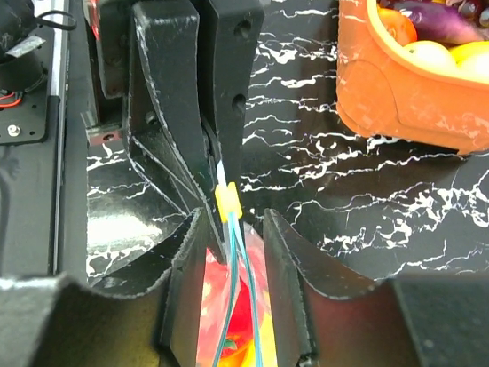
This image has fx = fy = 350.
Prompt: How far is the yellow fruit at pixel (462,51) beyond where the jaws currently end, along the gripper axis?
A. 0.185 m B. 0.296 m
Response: B. 0.296 m

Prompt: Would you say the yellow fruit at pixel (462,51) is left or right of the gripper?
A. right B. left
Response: A. right

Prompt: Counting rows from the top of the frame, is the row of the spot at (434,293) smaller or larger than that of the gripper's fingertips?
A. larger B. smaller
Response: A. larger

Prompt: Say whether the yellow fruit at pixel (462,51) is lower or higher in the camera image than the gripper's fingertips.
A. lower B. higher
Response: B. higher

